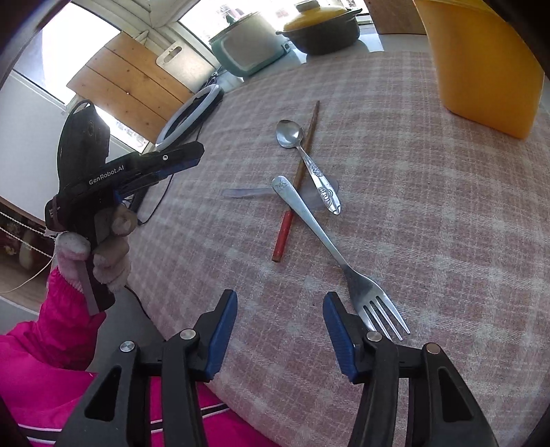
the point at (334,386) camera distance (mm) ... 122
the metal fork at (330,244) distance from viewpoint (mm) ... 166
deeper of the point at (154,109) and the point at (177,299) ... point at (154,109)
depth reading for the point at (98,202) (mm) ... 136
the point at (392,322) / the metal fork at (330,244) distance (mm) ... 78
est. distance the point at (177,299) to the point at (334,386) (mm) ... 215
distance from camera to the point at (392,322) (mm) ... 121
